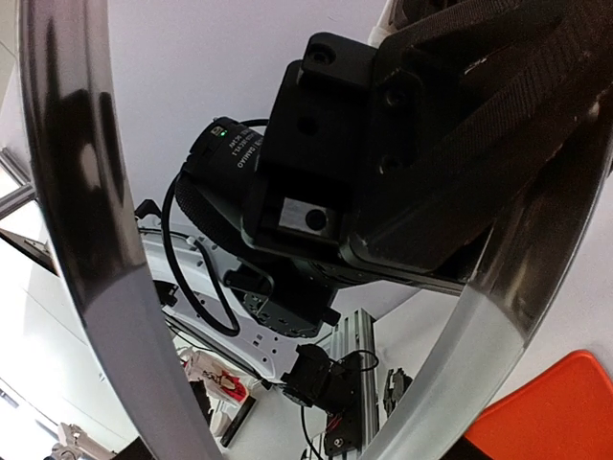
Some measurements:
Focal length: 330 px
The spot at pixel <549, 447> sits 21.4 cm from the camera.
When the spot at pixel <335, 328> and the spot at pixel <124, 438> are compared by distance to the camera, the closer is the spot at pixel <335, 328>.
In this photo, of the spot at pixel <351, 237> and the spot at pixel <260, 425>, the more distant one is the spot at pixel <260, 425>.
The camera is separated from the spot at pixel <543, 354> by 29.8 cm.
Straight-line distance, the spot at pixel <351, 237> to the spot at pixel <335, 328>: 68.4 cm.
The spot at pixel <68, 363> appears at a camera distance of 153.1 cm.
